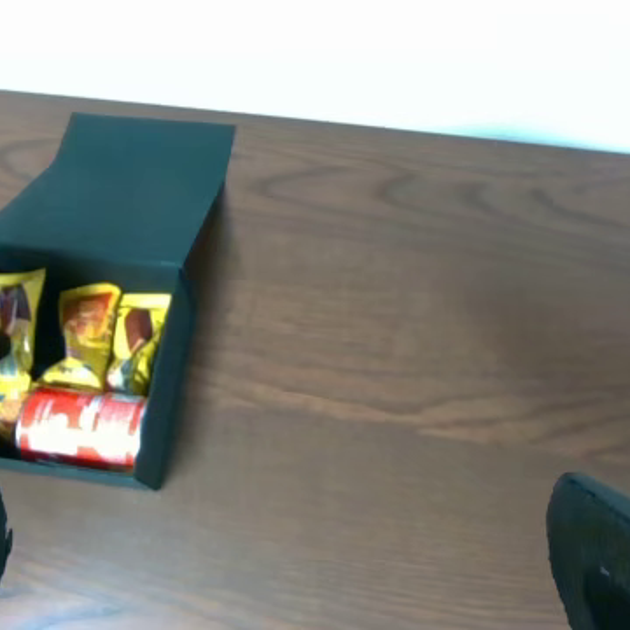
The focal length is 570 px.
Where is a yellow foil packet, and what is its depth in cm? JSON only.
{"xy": [88, 303], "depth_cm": 53.0}
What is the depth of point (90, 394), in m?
0.472
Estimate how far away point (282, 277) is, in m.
0.577
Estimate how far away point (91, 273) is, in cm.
52.3
